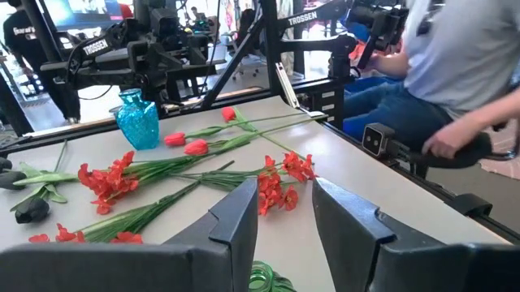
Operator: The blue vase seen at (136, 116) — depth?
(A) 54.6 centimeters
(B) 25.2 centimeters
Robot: A
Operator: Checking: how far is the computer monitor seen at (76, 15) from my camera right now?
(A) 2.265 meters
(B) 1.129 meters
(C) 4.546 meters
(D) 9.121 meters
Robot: B
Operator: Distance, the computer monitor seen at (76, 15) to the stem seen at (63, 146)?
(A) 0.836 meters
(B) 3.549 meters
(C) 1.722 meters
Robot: A
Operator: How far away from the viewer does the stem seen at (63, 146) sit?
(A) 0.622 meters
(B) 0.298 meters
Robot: A
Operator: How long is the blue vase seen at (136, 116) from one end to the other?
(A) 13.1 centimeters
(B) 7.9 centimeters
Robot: A
